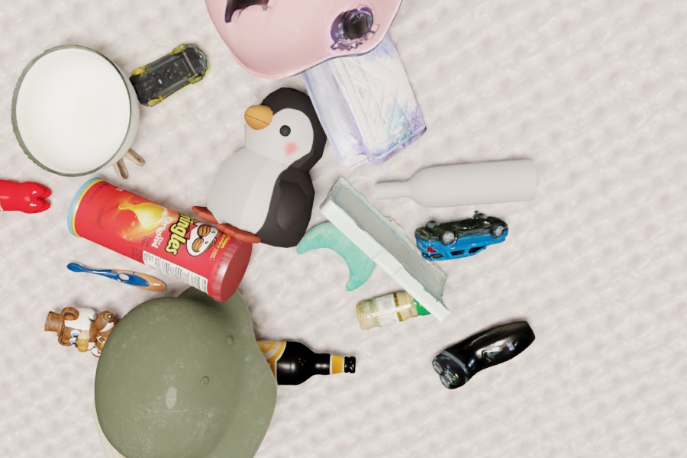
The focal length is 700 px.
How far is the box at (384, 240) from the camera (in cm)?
86.0
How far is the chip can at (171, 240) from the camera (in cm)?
87.3
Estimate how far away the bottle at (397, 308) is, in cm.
93.2
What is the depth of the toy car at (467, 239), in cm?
88.3
